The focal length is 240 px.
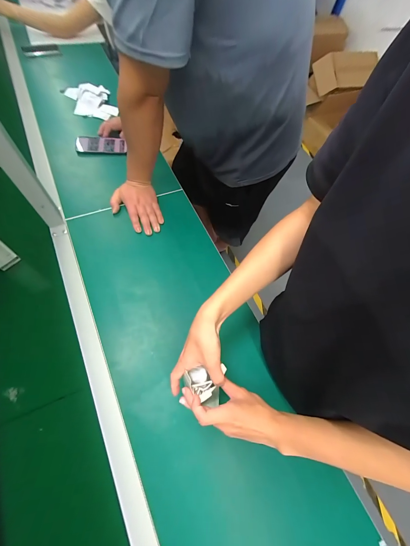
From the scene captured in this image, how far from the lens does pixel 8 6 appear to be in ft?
3.251

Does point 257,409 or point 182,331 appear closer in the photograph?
point 257,409

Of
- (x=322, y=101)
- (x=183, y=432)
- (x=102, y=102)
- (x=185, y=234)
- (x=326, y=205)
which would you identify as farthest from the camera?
(x=322, y=101)

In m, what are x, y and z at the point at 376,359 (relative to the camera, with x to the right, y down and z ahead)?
(0.159, 0.080, 0.221)

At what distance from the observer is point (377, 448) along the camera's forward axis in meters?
0.280

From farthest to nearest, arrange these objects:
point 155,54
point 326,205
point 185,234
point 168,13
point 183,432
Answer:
1. point 185,234
2. point 183,432
3. point 155,54
4. point 168,13
5. point 326,205

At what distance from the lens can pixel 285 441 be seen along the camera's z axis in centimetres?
32.9

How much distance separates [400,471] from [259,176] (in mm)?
698

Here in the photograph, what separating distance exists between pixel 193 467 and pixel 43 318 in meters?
0.546

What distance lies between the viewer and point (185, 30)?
357mm

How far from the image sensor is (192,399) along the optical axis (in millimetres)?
365

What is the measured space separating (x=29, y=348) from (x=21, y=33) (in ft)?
4.945

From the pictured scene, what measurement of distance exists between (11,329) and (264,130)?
2.717 ft

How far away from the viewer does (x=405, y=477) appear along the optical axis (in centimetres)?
26.1

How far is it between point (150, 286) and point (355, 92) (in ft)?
7.101

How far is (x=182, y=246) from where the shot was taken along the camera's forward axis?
0.667 meters

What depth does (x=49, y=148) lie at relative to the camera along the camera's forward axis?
829 millimetres

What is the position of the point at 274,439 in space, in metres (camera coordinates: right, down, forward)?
(0.097, 0.233, 0.334)

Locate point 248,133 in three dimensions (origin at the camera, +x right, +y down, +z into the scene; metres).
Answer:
(0.111, -0.354, 0.605)

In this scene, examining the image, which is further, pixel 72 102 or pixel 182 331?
pixel 72 102

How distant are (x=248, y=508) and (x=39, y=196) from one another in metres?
0.783

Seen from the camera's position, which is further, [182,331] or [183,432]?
[182,331]

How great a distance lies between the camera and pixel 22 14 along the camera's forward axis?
1.002 metres
